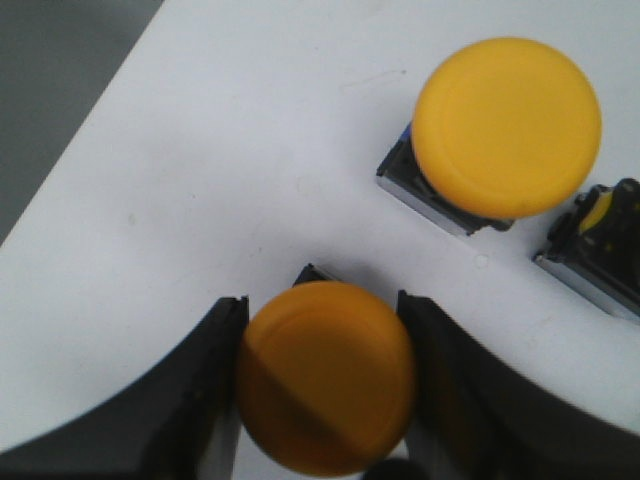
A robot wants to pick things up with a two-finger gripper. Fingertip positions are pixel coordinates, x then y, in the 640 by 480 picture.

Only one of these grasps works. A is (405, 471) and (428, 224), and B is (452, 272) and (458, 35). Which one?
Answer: B

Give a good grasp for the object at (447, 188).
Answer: [[401, 63], [546, 247]]

